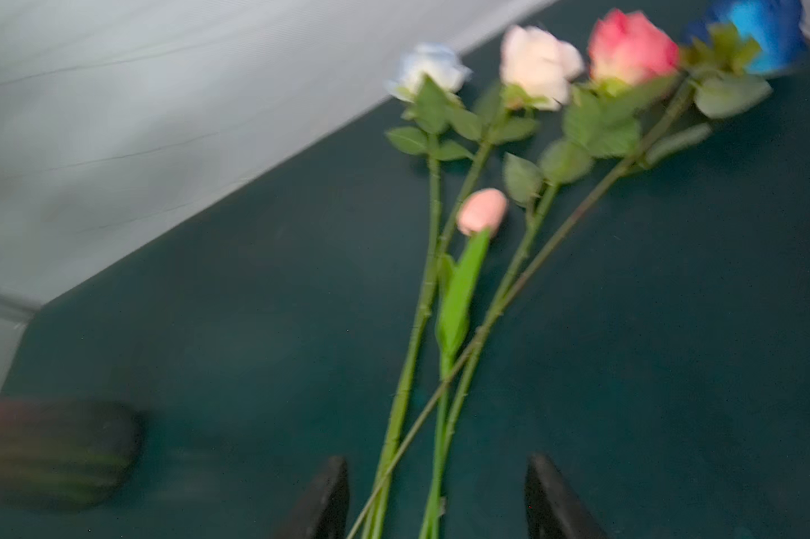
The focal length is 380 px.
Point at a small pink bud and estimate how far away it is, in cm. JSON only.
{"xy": [482, 209], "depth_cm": 34.3}
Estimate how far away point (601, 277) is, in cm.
29.5
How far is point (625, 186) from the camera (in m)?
0.322
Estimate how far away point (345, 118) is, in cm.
55.2
